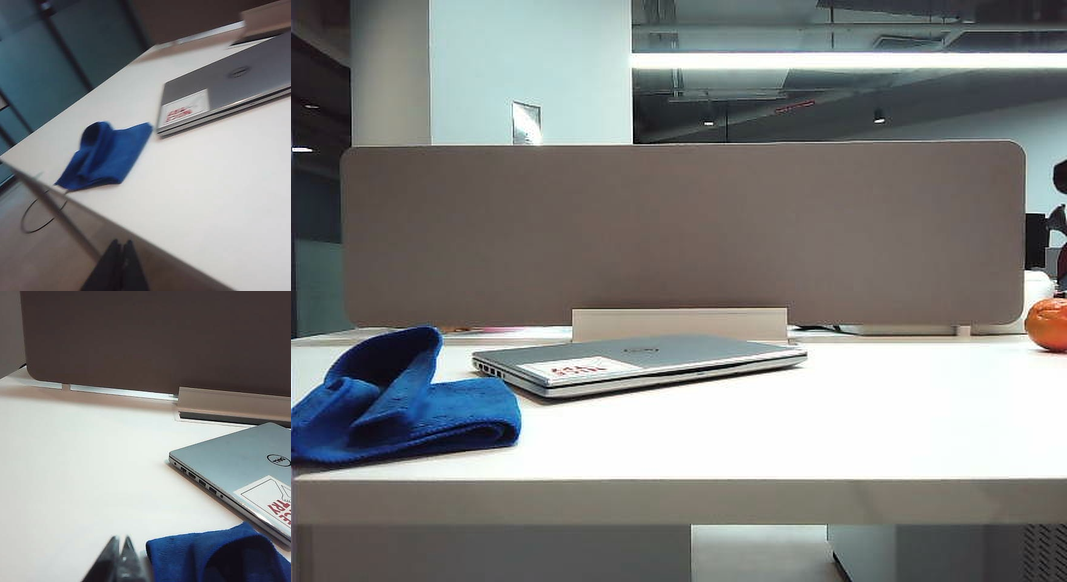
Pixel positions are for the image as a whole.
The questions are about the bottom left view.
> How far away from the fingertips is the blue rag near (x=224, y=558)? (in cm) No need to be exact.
20 cm.
